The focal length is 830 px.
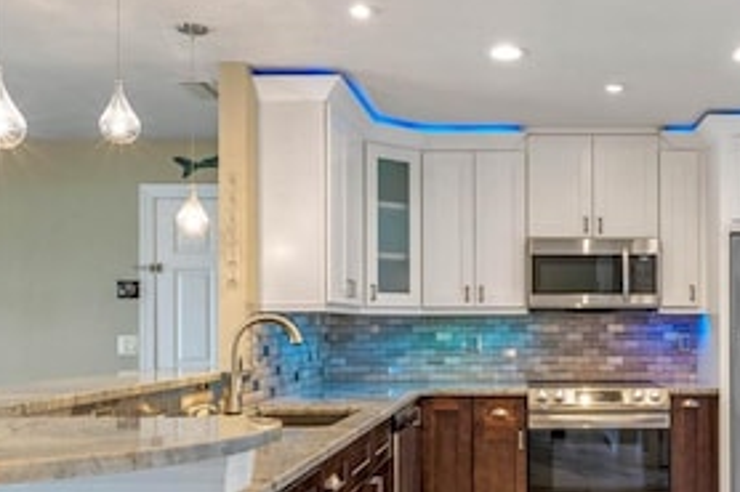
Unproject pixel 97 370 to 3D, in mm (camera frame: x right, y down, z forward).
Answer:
(-1698, 825, 5651)

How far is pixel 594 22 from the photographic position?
10.3 feet

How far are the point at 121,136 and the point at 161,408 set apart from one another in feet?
3.02

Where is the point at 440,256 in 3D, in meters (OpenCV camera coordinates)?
(0.42, 0.07, 4.77)

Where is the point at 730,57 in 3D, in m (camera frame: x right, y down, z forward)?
(1.54, -0.81, 3.43)

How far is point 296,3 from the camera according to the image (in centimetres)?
316

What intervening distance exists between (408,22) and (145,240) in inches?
113

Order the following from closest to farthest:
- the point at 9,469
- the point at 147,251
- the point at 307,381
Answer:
the point at 9,469 < the point at 307,381 < the point at 147,251

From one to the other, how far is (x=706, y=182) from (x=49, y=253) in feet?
13.3

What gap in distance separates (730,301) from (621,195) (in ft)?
2.94

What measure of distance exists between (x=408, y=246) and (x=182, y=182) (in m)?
1.64

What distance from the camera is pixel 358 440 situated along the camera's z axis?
117 inches

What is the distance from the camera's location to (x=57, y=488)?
1.49 metres

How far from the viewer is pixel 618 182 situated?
465 cm

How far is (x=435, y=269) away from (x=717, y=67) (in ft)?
6.25

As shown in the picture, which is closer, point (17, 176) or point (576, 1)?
point (576, 1)

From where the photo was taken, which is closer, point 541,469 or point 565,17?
point 565,17

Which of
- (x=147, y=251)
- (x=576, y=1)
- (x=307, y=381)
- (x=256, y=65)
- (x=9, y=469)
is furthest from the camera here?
(x=147, y=251)

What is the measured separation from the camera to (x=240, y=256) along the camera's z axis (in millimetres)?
3893

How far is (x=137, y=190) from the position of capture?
5619 millimetres

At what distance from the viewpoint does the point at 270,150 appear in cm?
403

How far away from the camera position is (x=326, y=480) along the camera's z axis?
243cm

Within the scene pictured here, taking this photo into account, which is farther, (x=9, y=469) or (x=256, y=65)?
(x=256, y=65)
